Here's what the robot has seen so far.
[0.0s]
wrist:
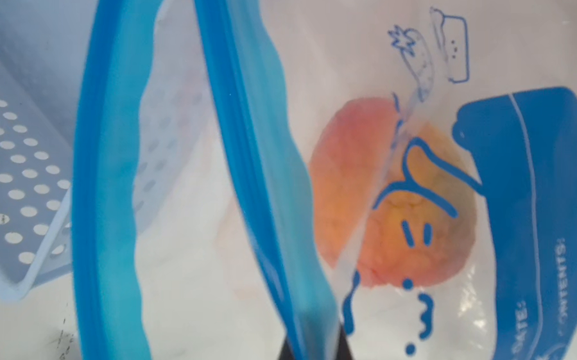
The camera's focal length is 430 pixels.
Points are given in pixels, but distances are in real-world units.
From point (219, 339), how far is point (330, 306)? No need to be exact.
About 21 cm, straight-line.
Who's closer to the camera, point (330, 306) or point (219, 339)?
Closer: point (330, 306)
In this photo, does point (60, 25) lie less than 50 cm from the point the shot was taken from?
Yep.
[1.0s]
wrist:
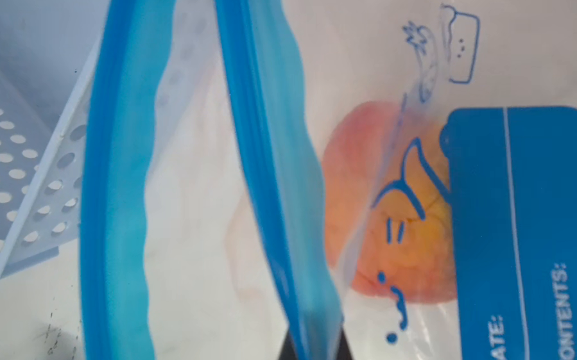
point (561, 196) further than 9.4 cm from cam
Yep.
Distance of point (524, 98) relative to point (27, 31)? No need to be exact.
It comes to 32 cm.
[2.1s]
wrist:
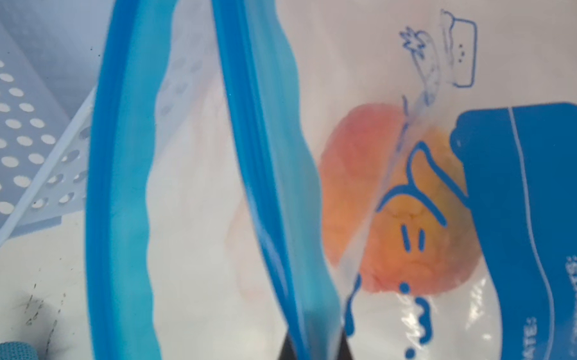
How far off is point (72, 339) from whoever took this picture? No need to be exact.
That's 32 cm.
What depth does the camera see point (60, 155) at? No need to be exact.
19 cm or so.
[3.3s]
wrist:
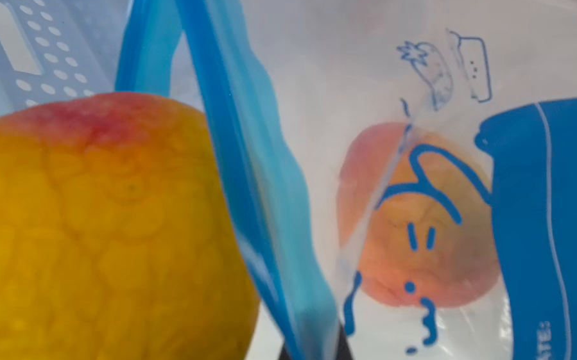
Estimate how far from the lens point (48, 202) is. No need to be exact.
It's 7 cm away.
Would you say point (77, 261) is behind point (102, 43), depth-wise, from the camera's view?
Nope.
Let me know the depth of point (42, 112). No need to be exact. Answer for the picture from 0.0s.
34 cm, roughly.
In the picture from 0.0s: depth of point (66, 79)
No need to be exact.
The camera is 32 cm from point (66, 79).
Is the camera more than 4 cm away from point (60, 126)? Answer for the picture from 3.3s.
Yep.
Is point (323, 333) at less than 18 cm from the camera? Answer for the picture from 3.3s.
Yep.
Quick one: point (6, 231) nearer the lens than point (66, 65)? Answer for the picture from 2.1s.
Yep.
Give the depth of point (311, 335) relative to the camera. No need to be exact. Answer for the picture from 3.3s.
It's roughly 8 cm from the lens.
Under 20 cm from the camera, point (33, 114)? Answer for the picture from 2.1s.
Nope.
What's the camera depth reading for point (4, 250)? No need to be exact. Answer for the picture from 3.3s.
It's about 6 cm away.
